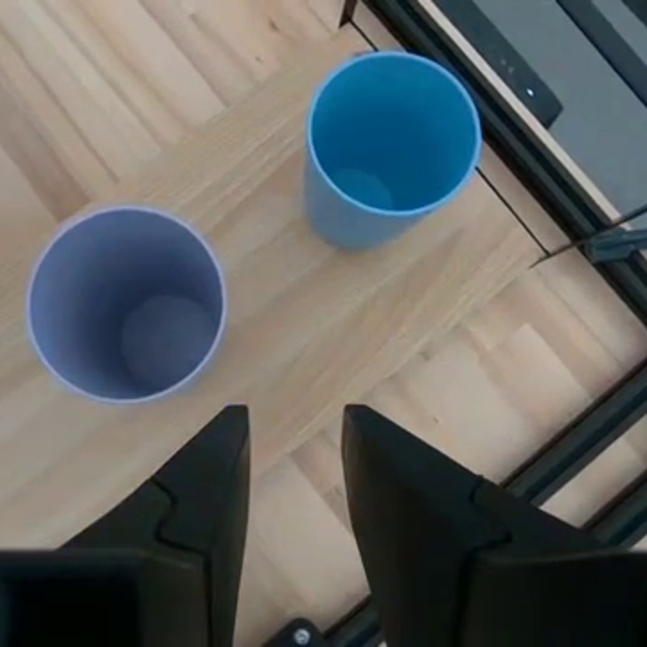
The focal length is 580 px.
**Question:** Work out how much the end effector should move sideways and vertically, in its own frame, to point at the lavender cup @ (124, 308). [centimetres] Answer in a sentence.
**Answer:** The sideways and vertical offset from the gripper's axis to the lavender cup @ (124, 308) is 8.4 centimetres to the left and 5.2 centimetres down.

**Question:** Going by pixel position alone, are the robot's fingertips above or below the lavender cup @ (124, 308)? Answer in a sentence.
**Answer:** The robot's fingertips appear below the lavender cup @ (124, 308) in the shot.

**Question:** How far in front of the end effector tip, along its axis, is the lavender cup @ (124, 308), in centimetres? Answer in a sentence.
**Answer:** In the gripper's forward direction, the gap from the tips to the lavender cup @ (124, 308) measures 22.5 centimetres.

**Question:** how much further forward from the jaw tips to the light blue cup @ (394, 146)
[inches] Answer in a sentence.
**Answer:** In the pointing direction, the distance still to close between the jaws and the light blue cup @ (394, 146) is 9.7 inches.

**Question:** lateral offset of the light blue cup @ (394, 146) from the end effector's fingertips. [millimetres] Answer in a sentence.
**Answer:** With respect to the gripper tips, the lateral displacement of the light blue cup @ (394, 146) is 70 millimetres to the right.

